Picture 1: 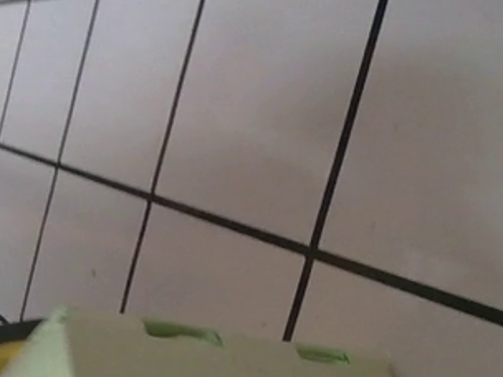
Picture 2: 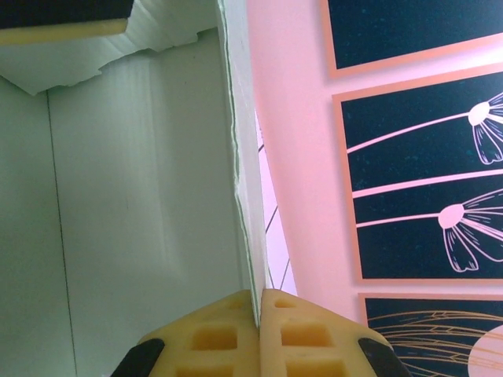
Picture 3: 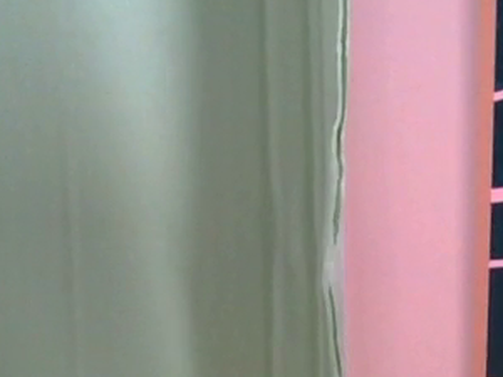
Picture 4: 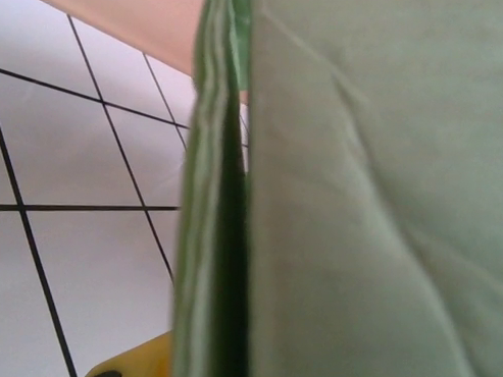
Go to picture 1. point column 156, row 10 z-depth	0.318 metres
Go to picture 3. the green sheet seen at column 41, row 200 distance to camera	0.134 metres
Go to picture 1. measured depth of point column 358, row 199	0.207 metres
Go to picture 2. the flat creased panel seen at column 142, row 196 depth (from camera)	0.147 metres
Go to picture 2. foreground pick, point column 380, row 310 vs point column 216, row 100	point column 216, row 100
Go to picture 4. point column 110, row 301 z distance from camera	0.235 metres
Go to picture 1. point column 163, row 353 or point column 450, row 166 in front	point column 163, row 353
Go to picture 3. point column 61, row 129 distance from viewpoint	0.137 metres
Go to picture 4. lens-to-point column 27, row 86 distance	0.268 metres
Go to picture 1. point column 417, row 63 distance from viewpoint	0.202 metres
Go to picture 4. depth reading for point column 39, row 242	0.216 metres
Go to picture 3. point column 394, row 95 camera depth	0.471 metres
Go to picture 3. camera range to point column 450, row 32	0.443 metres
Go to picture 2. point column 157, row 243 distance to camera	0.146 metres
